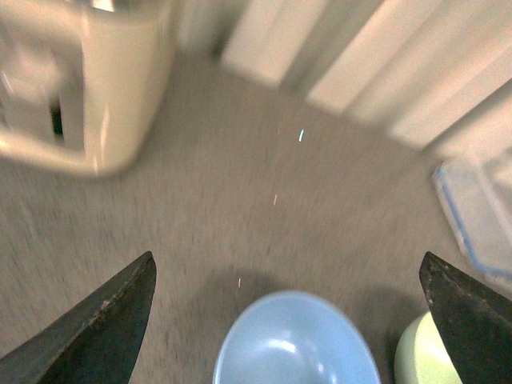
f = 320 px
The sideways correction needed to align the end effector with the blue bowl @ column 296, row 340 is 2.6 cm right.
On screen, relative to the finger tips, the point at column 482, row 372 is lower.
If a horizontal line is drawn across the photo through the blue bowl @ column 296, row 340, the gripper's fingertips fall above it.
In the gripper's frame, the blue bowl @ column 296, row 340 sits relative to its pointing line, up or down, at 17.3 cm down.
